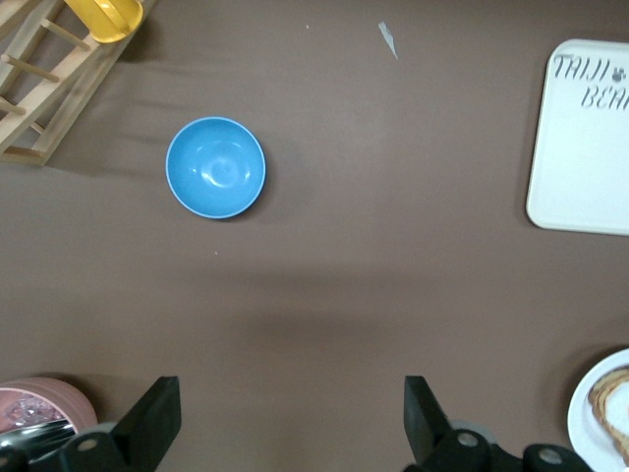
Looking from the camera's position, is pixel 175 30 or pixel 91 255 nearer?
pixel 175 30

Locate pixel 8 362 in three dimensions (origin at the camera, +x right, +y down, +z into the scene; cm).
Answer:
(-49.4, 19.5, 60.3)

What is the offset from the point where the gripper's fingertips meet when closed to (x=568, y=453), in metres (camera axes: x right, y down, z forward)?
(0.073, -0.009, -0.071)

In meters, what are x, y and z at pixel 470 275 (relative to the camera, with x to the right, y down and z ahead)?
(0.234, 0.054, 0.582)

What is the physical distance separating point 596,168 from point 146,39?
68.1 cm

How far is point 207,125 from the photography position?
0.512 metres

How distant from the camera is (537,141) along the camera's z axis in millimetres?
553

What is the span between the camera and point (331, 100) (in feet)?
1.800

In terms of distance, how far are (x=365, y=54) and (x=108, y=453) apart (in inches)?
22.02

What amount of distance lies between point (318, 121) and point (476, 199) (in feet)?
0.853

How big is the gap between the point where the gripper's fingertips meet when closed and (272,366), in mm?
462

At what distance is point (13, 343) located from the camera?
59.9cm

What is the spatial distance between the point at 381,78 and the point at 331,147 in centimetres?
12.2

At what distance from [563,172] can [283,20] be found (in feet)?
1.524

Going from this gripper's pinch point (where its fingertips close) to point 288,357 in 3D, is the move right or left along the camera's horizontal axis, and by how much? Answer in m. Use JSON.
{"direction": "left", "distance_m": 0.036}

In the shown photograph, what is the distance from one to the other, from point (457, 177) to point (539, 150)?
125mm

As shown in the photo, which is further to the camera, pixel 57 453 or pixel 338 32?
pixel 338 32

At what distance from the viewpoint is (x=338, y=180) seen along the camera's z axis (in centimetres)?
56.3

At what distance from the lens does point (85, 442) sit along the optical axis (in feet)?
0.336

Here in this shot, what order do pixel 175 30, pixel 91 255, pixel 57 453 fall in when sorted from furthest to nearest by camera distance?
pixel 91 255 > pixel 175 30 > pixel 57 453

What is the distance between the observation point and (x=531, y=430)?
0.615m

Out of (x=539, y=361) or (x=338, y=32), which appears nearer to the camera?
(x=338, y=32)

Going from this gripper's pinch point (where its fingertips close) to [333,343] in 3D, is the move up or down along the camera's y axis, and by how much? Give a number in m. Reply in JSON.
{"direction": "down", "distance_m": 0.099}

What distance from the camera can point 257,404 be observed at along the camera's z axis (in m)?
0.610

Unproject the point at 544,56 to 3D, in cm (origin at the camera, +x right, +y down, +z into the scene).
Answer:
(32.5, -26.3, 54.0)

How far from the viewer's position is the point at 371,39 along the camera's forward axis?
0.538m

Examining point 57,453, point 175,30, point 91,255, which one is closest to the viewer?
point 57,453
